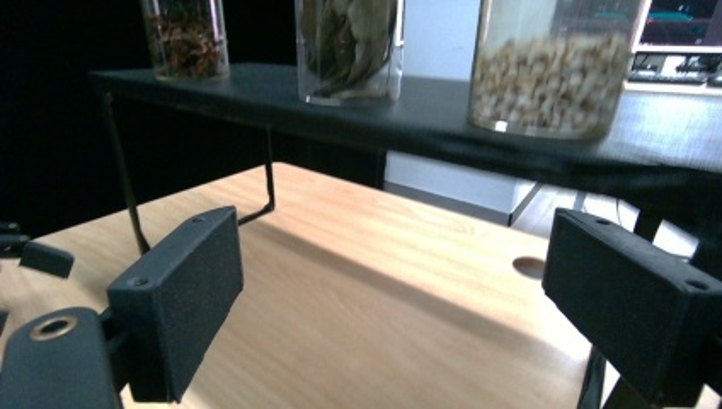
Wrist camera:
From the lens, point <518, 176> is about 14.4 centimetres away.
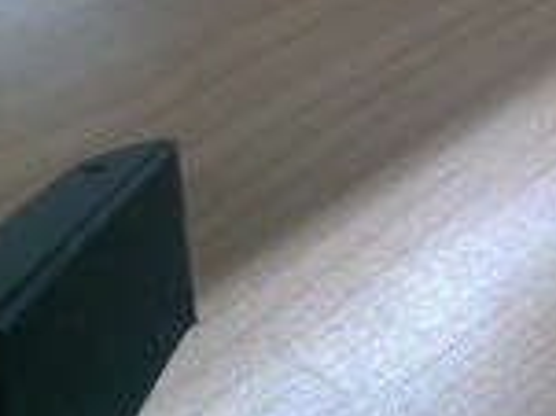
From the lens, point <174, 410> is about 13.8 centimetres away.
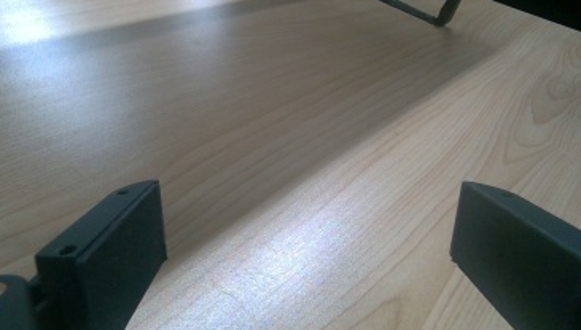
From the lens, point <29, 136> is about 18.4 centimetres away.
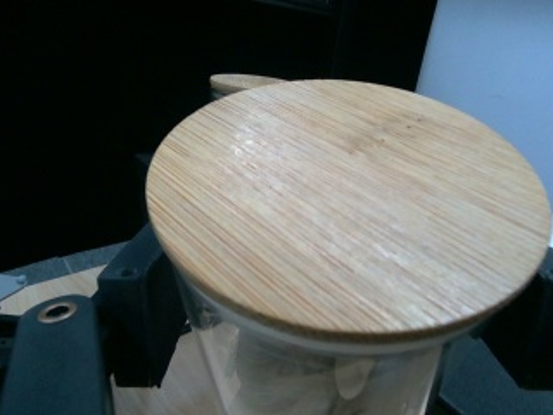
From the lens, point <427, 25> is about 161.0 centimetres away.
